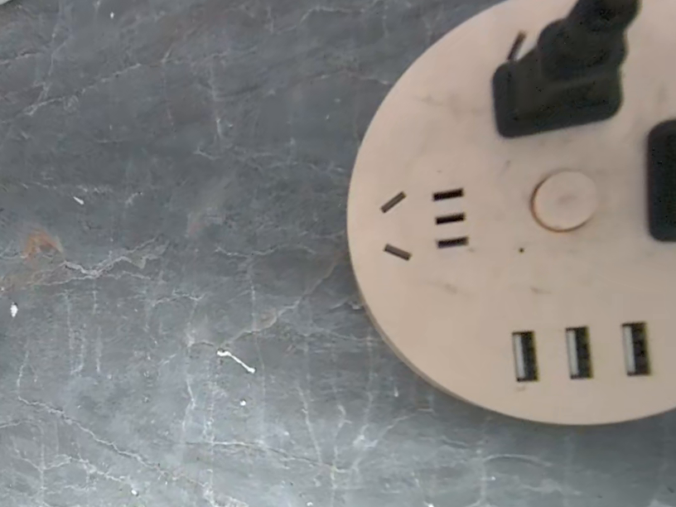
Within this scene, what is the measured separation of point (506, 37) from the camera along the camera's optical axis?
18.0cm

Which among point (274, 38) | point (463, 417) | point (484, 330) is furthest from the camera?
point (274, 38)

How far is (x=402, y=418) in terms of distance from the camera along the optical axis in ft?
0.634

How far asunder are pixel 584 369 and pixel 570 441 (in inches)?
1.38

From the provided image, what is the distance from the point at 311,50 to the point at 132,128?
2.86 inches

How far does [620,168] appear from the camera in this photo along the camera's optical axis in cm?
17.2

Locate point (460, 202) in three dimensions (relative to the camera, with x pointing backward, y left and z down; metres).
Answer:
(-0.174, -0.031, -0.012)

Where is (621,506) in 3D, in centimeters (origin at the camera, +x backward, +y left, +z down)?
(-18.5, -7.9, 7.0)

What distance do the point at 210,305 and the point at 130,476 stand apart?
0.070 meters

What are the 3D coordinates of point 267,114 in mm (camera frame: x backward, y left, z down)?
(-214, 28, -47)

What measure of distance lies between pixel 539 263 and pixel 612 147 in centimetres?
3.1

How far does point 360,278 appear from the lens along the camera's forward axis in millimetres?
173

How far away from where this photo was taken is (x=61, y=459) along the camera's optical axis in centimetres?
19.9

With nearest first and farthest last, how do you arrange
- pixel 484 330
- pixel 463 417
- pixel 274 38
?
pixel 484 330, pixel 463 417, pixel 274 38

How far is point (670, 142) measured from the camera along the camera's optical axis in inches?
6.59

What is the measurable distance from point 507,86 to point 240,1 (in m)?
0.105

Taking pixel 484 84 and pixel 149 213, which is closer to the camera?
pixel 484 84

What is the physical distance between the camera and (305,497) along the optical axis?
19.1 cm

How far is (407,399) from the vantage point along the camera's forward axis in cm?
19.4

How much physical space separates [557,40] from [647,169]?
4.3cm

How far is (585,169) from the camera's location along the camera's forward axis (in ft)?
0.567

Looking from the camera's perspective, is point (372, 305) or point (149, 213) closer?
point (372, 305)

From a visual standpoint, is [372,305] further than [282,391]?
No
